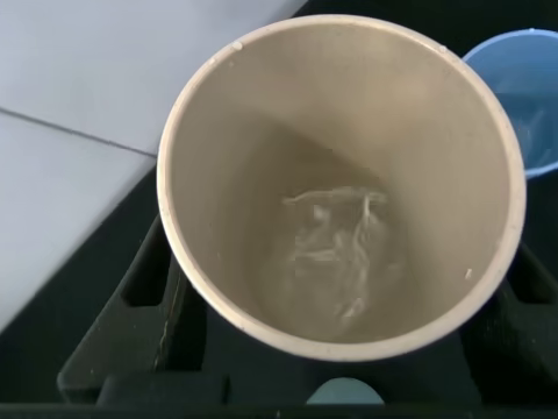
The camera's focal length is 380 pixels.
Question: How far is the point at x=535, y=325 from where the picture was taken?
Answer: about 72 mm

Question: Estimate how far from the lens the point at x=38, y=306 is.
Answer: about 481 mm

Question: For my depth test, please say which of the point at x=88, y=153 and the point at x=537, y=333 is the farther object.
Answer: the point at x=88, y=153

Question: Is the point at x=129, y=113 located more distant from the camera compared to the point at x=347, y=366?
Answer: yep

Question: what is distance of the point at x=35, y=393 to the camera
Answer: about 469 mm

